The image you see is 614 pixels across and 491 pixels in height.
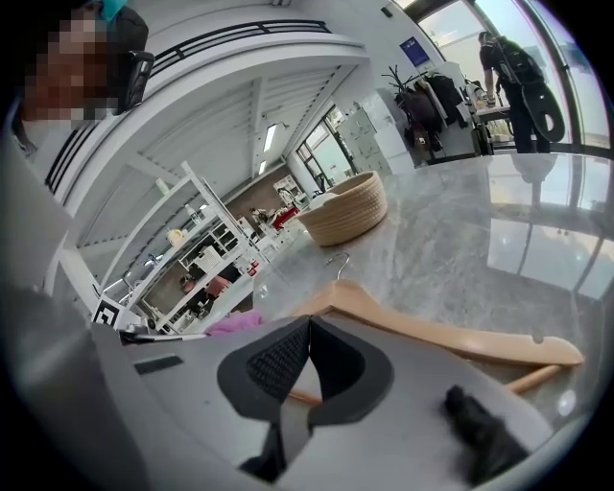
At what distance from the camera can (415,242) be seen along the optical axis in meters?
0.189

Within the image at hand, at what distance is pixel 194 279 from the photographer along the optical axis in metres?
1.402

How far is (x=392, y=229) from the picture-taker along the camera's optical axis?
0.809ft

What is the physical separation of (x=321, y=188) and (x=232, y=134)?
313.3cm

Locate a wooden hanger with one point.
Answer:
[436,334]

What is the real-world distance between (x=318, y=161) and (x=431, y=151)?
13.115ft

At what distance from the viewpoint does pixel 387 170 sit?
2.531m

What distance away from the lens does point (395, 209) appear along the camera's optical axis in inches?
11.54

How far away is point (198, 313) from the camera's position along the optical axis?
1.618m

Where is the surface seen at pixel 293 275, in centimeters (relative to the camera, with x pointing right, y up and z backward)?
(-4.0, -6.9, -32.2)

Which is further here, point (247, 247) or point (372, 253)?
point (247, 247)

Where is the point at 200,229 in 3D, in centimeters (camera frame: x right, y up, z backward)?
(-102.3, 14.7, -114.3)

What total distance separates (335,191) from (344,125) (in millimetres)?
3263

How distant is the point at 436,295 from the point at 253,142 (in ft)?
13.300

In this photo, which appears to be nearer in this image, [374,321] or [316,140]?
[374,321]

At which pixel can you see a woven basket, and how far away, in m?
(345,219), 0.273 m

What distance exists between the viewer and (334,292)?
0.645 feet

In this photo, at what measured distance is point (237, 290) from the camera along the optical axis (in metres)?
1.549

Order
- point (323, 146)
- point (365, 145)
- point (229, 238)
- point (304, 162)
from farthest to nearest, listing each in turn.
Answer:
point (229, 238) → point (304, 162) → point (323, 146) → point (365, 145)
